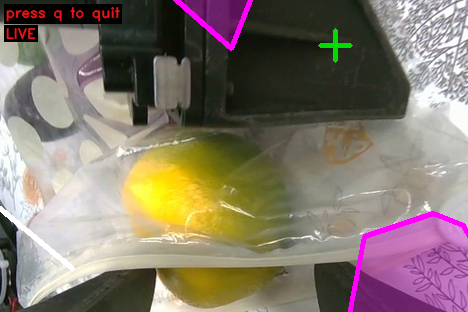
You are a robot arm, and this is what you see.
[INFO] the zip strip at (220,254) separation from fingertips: 1 in
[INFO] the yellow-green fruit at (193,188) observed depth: 5 in
